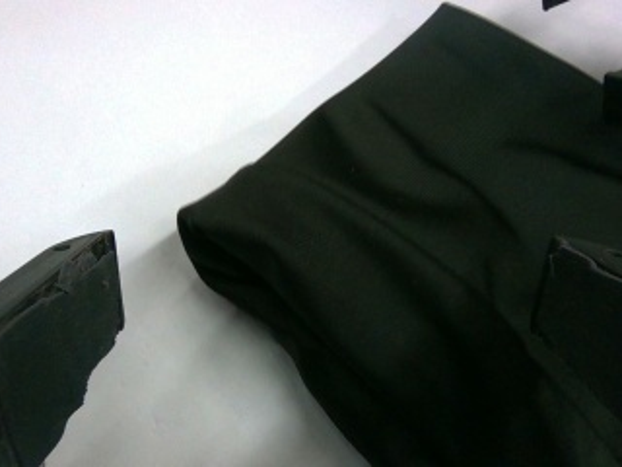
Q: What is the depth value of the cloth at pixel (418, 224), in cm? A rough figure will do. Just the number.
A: 17
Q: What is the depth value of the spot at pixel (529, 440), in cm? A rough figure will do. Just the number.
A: 12
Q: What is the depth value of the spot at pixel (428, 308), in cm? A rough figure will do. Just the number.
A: 14
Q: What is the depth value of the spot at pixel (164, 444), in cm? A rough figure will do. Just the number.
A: 11
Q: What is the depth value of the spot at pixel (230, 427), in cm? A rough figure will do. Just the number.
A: 12
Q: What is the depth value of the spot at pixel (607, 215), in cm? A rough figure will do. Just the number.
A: 18
